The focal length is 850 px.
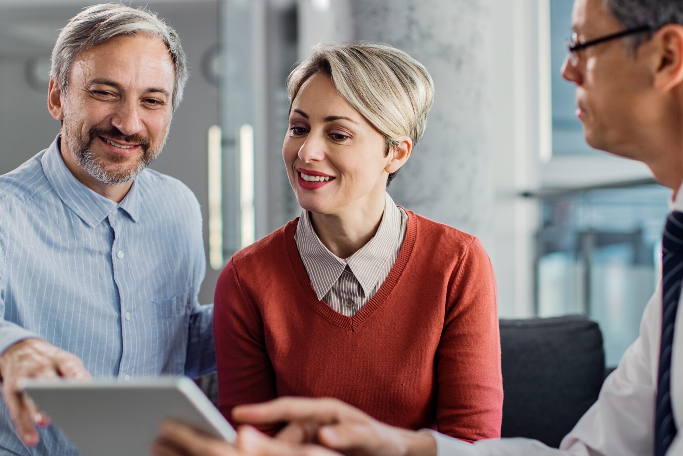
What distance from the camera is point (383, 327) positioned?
5.23 feet

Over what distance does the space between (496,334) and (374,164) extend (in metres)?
0.41

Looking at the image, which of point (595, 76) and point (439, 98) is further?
point (439, 98)

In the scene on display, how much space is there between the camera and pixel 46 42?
14.8ft

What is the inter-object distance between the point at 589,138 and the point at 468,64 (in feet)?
4.47

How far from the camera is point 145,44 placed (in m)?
1.78

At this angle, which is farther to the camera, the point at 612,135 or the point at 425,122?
the point at 425,122

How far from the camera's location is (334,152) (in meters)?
1.63

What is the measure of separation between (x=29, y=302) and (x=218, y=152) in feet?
10.1

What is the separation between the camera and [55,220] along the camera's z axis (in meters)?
1.74

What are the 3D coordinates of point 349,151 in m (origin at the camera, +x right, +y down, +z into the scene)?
(0.02, -0.15, 1.63)

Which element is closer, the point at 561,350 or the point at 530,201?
the point at 561,350

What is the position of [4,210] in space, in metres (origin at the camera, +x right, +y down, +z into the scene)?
(-0.65, -0.03, 1.68)

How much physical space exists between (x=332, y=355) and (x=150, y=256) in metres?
0.49

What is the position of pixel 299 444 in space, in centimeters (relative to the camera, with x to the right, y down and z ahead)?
(-5, 26, 101)

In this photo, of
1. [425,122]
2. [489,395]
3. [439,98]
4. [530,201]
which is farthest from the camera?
[530,201]

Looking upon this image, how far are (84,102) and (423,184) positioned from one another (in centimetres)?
99

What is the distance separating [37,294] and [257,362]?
0.45 m

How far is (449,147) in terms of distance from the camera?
2.40 m

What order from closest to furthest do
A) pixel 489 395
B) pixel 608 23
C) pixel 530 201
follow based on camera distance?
pixel 608 23
pixel 489 395
pixel 530 201

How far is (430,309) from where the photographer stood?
1586mm

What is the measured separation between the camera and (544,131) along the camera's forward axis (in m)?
4.46

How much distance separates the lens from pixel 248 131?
4520mm
